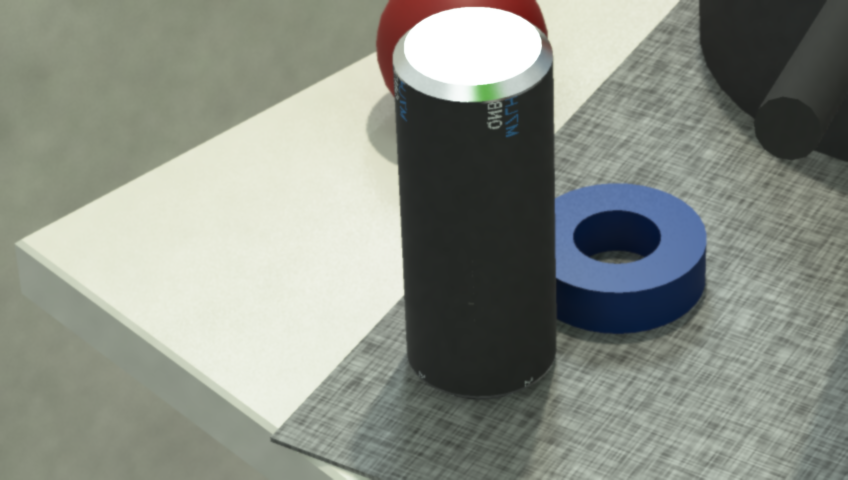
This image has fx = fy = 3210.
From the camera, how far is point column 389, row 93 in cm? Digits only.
127.6

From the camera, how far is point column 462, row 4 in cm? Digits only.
121.1

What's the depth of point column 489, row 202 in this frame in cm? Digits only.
106.5

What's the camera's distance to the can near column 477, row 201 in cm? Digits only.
106.4

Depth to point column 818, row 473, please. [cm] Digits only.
108.6

